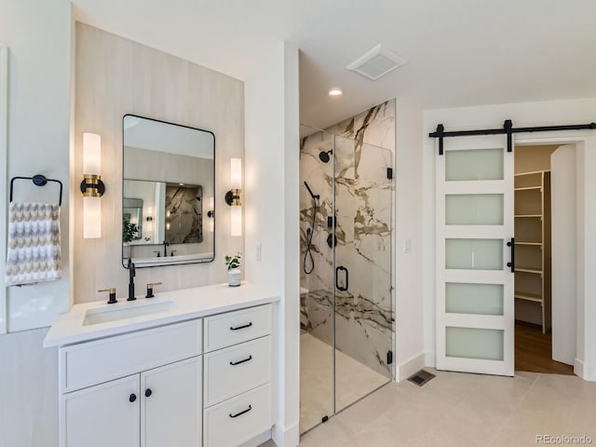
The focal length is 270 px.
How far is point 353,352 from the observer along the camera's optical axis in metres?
2.78

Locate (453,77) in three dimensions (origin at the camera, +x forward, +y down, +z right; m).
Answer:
(2.24, -1.19, 1.27)

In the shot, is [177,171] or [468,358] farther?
[468,358]

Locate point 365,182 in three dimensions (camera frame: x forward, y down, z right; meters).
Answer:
(2.73, -0.41, 0.67)

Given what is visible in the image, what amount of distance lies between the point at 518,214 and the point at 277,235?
4.09 meters

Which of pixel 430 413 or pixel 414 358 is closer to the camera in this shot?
pixel 430 413

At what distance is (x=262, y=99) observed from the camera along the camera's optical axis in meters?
2.03

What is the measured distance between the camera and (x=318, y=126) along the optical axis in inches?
133

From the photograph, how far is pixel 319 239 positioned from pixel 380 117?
54.4 inches

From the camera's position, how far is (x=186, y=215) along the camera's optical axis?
2.04 meters

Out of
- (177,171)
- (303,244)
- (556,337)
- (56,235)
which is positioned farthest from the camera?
(556,337)

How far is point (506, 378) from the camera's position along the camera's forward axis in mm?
2611

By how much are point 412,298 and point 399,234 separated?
0.67 meters

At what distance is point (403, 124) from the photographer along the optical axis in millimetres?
2682

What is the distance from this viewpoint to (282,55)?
1.78m

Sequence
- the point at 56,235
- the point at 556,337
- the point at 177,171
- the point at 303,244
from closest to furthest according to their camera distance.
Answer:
the point at 56,235, the point at 177,171, the point at 303,244, the point at 556,337

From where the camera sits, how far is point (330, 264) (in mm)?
2566

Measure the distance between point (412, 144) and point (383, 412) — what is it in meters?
2.41

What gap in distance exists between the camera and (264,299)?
173 cm

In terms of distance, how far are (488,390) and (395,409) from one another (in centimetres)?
94

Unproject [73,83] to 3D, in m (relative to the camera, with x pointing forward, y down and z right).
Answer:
(1.57, -0.80, -1.29)

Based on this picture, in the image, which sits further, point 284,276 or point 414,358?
point 414,358

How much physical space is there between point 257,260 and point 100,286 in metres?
1.00
